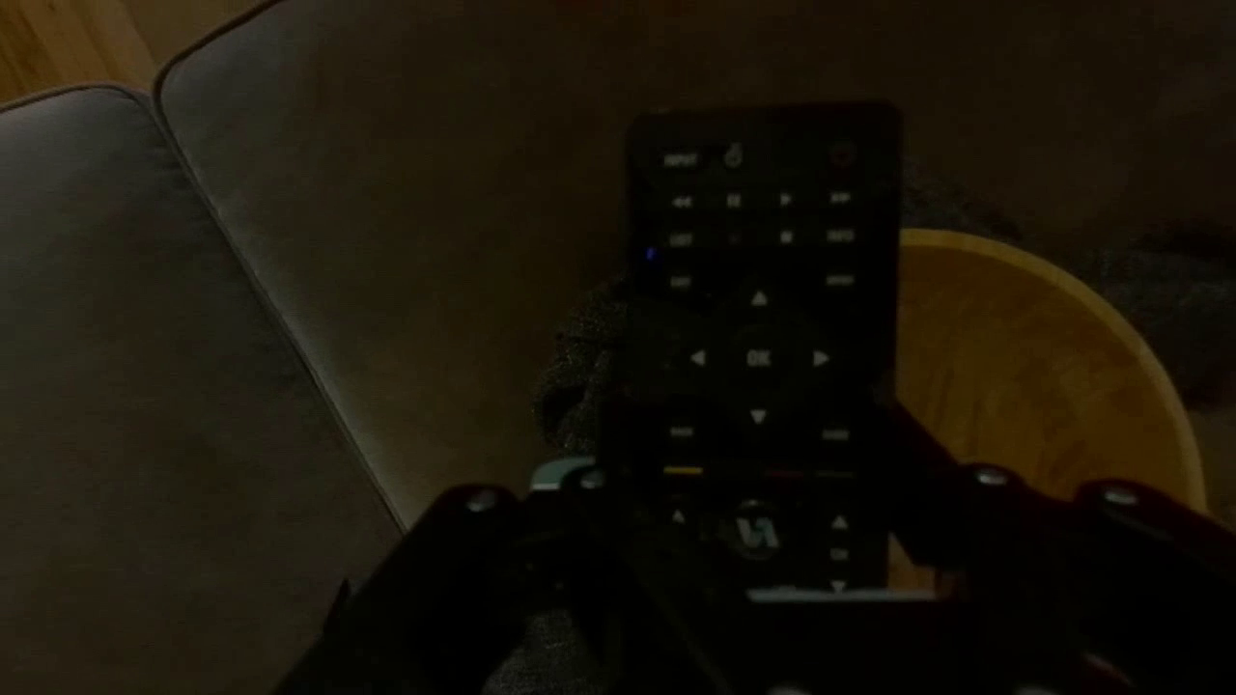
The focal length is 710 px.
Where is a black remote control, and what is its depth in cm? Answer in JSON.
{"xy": [761, 184], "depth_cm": 15.0}
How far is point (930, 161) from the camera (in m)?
0.520
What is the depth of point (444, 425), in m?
0.526
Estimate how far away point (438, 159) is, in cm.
50.5
